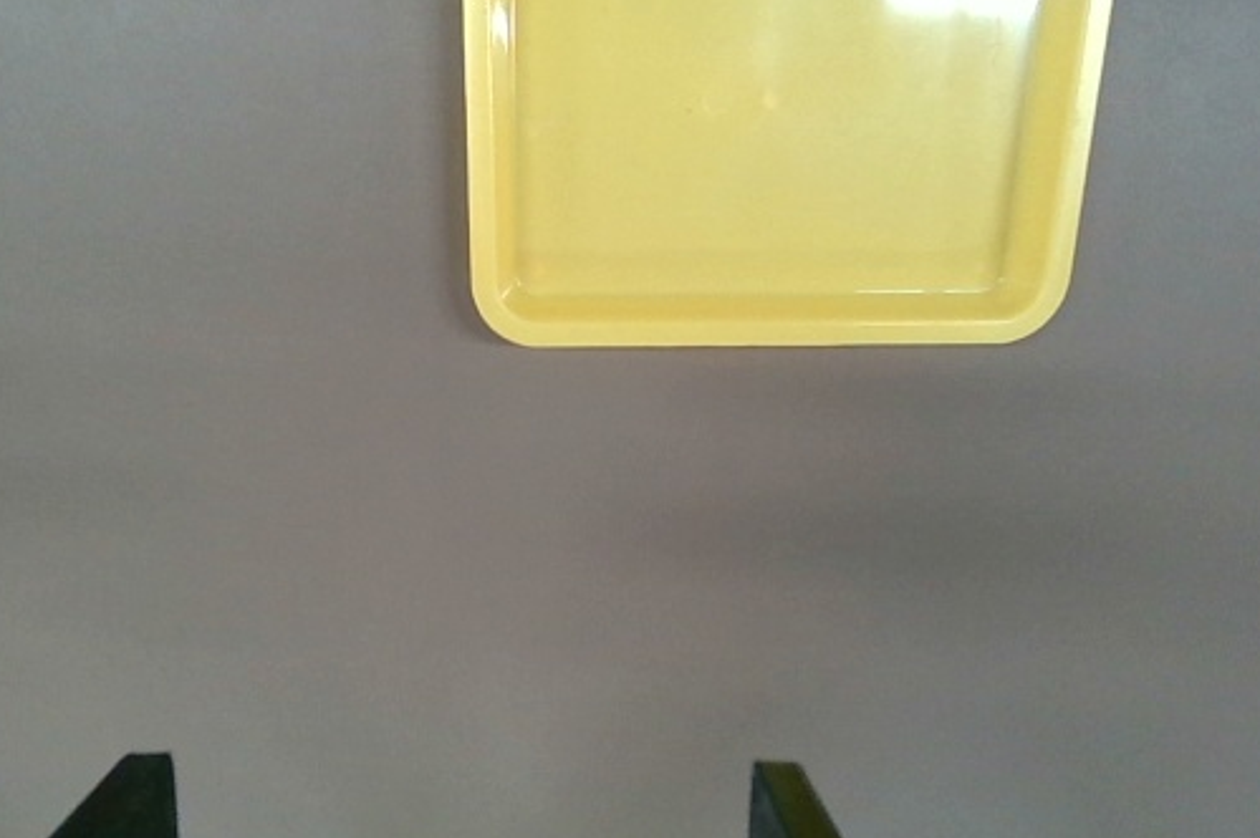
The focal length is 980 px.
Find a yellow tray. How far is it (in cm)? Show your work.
Position in the image: (786, 54)
Endpoints: (469, 83), (1098, 77)
Size in pixels = sqrt((1098 - 469)^2 + (83 - 77)^2) = 629 px
Actual size: about 33.4 cm
Distance = focal length * actual size / size in pixels = 980 * 33.4 / 629 = 52.0 cm
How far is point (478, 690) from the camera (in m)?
0.65
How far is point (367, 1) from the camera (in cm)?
52.5
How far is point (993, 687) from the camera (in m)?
0.65
